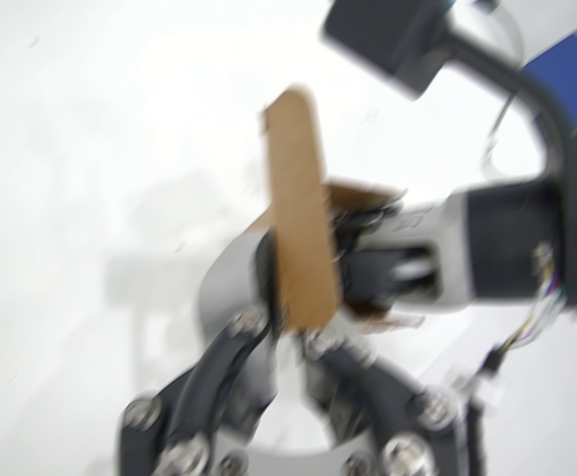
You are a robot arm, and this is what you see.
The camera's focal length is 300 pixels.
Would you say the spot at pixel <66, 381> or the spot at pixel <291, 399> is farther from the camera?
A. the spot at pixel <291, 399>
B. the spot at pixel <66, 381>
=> A
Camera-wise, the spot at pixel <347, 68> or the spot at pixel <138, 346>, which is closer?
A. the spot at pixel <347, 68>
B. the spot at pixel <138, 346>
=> B
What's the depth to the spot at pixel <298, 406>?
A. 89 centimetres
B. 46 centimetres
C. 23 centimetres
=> C
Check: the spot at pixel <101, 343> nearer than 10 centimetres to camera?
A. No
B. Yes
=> A
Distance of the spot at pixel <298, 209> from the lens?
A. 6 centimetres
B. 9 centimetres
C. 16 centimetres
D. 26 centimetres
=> B
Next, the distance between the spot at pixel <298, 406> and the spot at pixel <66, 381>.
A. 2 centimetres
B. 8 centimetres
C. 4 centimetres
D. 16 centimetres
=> D
